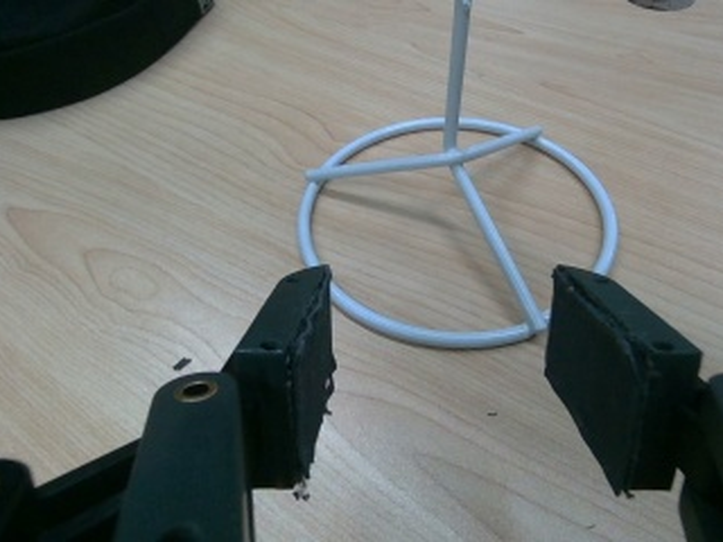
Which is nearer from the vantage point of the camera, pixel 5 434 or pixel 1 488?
pixel 1 488

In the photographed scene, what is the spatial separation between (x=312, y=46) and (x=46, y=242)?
19.7 cm

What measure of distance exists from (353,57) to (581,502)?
27.4cm

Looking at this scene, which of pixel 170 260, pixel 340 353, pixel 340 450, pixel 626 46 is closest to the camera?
pixel 340 450

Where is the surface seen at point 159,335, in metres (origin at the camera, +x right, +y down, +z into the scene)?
(-0.075, 0.024, 0.188)

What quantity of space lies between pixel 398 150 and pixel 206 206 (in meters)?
0.10

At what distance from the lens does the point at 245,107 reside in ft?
0.93

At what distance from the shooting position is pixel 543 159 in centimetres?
23.2

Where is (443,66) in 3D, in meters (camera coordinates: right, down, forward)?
(0.050, -0.124, 0.294)

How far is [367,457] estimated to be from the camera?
15.2 cm

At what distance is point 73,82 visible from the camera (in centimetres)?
29.2

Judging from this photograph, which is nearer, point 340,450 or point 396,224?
point 340,450

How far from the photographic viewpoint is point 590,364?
83 mm

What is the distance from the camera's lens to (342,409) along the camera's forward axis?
0.16 meters

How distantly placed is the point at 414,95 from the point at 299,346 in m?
0.23

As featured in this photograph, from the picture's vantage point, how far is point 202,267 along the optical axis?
20.8cm

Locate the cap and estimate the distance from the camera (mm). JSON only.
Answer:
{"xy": [44, 46], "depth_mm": 274}

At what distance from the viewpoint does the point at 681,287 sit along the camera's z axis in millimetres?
179
